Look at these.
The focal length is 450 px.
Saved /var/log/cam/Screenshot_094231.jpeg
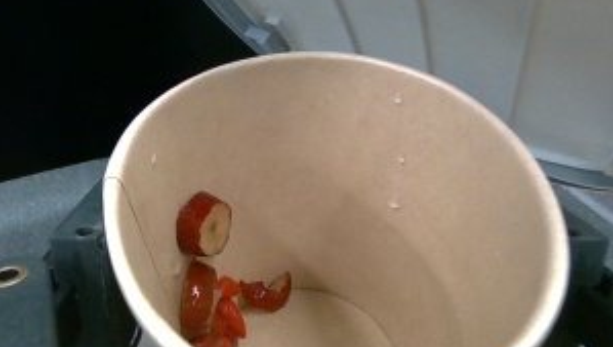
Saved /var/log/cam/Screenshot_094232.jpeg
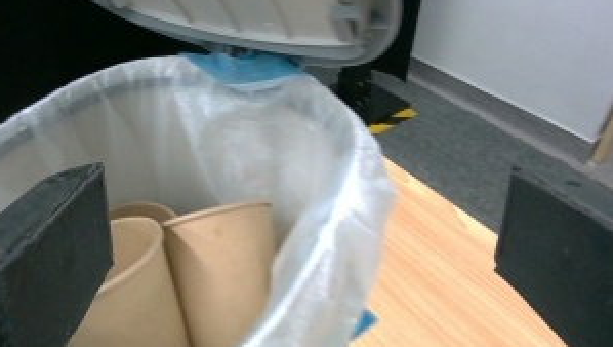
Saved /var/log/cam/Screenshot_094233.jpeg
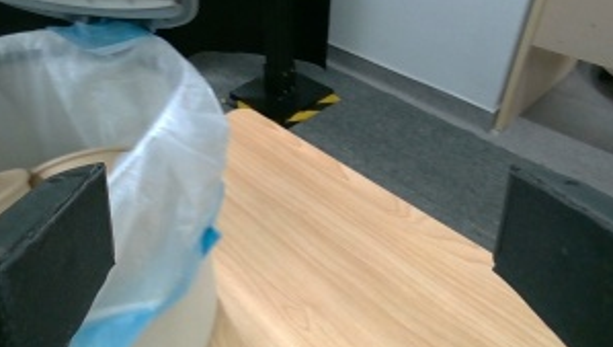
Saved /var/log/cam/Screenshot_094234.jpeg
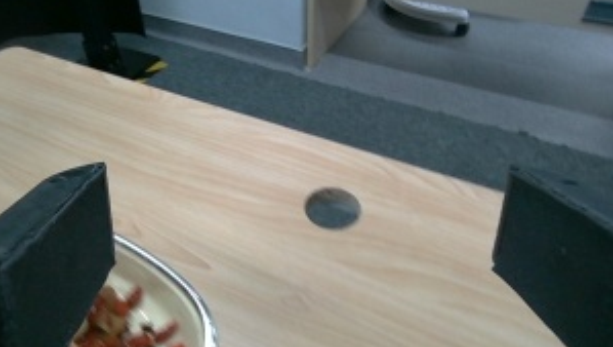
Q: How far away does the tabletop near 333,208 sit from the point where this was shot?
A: about 16.0 inches
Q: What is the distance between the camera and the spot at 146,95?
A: about 20.8 inches
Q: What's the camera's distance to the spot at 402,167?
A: about 17.6 inches
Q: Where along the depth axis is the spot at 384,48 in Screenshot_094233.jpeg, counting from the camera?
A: about 68.0 inches
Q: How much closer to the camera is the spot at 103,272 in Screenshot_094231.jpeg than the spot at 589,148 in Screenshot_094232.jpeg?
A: 54.5 inches
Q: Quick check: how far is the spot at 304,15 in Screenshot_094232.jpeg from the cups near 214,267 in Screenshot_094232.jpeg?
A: about 5.3 inches
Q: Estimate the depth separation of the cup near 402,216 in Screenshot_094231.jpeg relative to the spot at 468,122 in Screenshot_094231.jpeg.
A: about 1.1 inches
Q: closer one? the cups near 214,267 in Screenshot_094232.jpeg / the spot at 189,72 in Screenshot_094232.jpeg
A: the cups near 214,267 in Screenshot_094232.jpeg
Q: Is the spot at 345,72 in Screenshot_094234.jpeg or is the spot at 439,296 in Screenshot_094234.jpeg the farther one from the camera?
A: the spot at 345,72 in Screenshot_094234.jpeg
